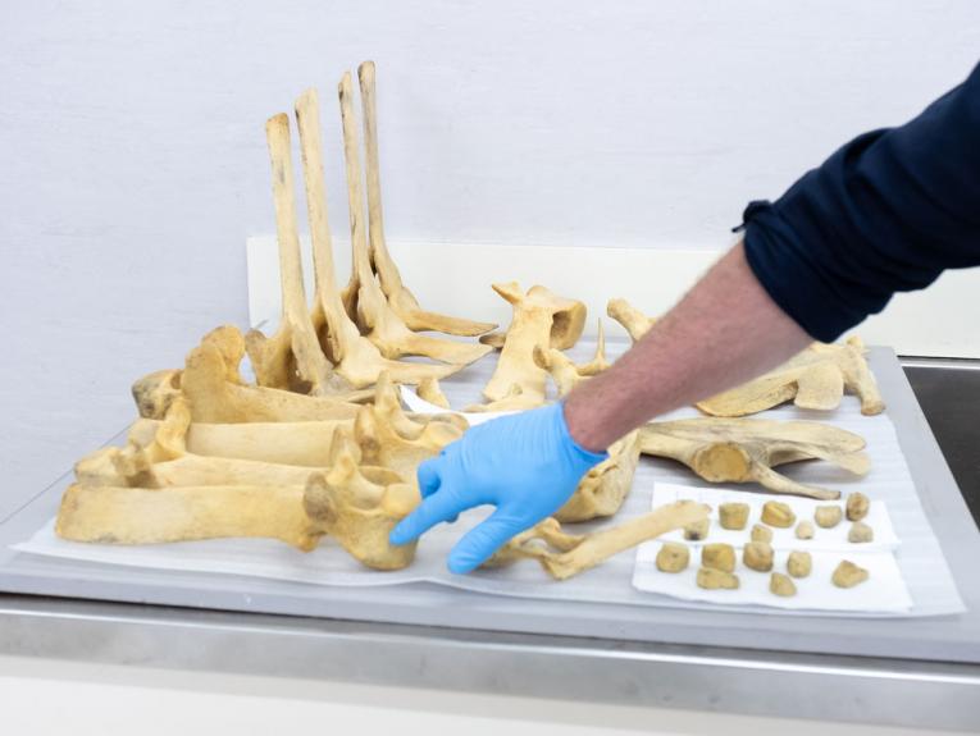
How wide should I open the fingers to get around the blue nitrile glove near 501,480 in feet? About 0.3 ft.
Report the longest visible dimension of the beige bone near 327,292. (Unit: feet) About 1.0 ft.
how long the long curved bone near 253,512 in real life
(Unit: feet) About 1.0 ft.
Estimate the real-world distance between the long curved bone near 253,512 and the beige bone near 327,292. (Unit: feet) About 1.5 ft.
